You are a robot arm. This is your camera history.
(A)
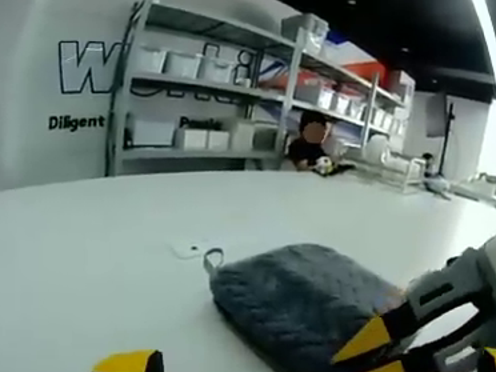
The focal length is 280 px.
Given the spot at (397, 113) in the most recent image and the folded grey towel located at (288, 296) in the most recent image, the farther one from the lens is the spot at (397, 113) in the most recent image.
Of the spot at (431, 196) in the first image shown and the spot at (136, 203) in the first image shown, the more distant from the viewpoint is the spot at (431, 196) in the first image shown.
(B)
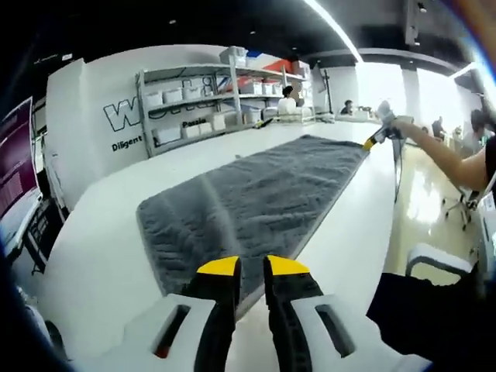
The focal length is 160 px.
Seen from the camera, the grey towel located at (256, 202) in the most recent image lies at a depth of 0.27 meters.
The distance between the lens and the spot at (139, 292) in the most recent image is 0.12 meters.
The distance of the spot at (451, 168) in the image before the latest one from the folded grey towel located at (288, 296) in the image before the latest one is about 6.51 meters.
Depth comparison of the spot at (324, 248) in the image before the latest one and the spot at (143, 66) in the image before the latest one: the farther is the spot at (143, 66) in the image before the latest one.
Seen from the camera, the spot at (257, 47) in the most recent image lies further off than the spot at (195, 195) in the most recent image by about 2.75 meters.
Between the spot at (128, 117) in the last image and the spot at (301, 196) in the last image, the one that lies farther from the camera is the spot at (128, 117) in the last image.
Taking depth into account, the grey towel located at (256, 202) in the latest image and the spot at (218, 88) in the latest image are 3.31 meters apart.
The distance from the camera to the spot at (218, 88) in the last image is 2.84 meters.
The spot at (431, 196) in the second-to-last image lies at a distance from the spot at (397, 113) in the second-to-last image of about 4.23 meters.
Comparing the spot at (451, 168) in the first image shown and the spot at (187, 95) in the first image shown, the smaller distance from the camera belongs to the spot at (187, 95) in the first image shown.
